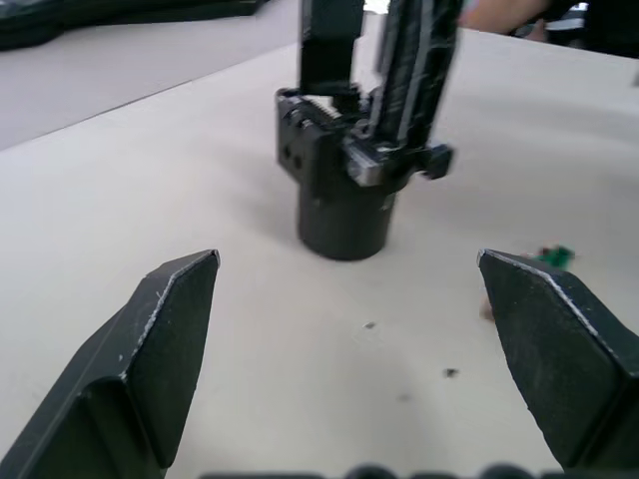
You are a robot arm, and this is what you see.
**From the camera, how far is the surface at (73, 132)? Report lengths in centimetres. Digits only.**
27.0

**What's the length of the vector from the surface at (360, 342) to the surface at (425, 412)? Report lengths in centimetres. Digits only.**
3.4

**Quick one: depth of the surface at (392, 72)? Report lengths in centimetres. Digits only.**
13.6

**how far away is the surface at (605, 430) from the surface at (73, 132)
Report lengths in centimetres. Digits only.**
31.8

